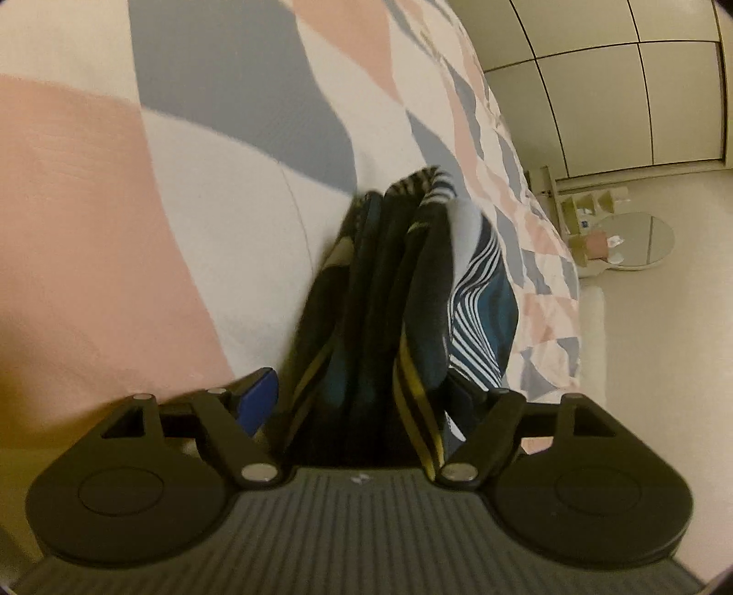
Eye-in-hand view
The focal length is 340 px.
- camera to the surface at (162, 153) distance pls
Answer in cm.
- About 9.6 cm.
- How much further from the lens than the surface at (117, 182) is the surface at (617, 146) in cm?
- About 136.2 cm.
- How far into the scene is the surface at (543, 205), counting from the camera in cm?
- About 143.3 cm.
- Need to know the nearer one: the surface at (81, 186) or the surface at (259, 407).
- The surface at (81, 186).
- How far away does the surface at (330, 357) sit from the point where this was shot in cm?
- About 13.1 cm.
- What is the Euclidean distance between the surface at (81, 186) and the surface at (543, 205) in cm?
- About 169.8 cm.
